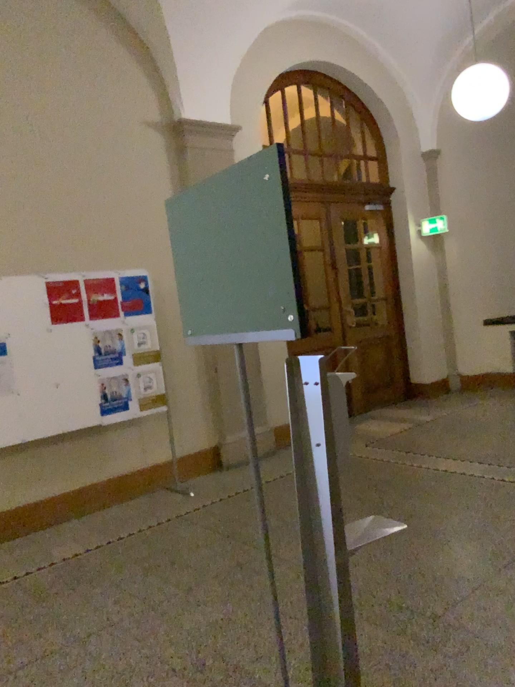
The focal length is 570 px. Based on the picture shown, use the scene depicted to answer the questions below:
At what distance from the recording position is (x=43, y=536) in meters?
4.18

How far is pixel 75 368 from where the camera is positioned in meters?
4.45

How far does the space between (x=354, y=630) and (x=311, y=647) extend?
43 cm

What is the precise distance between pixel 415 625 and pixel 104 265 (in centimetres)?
361

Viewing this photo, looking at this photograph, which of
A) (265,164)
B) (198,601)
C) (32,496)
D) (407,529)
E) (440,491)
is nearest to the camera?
(265,164)

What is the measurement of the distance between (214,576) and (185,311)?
7.21ft

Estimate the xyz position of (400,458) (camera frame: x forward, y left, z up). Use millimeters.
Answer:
(4938, -1232, -1056)

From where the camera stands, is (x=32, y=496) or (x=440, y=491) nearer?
(x=440, y=491)

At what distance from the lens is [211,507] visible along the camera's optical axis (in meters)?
4.39

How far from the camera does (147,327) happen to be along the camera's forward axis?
491 cm

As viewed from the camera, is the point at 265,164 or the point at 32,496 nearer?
the point at 265,164

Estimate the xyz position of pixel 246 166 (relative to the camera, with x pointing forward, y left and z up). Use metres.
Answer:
(1.27, 0.02, 0.38)

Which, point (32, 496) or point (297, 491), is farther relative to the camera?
point (32, 496)

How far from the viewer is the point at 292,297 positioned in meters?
1.19

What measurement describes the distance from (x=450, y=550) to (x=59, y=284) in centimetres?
326

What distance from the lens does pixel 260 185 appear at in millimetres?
1219

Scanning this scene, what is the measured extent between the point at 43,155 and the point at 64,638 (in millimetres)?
3570

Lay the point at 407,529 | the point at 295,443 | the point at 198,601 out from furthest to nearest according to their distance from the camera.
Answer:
the point at 407,529 > the point at 198,601 > the point at 295,443

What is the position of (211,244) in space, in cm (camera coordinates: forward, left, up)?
(140, 11, 22)

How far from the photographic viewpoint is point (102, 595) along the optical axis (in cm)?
318

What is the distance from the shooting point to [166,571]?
338 centimetres

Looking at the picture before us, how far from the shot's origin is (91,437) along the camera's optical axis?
4738 mm

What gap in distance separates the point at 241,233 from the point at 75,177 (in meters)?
4.06
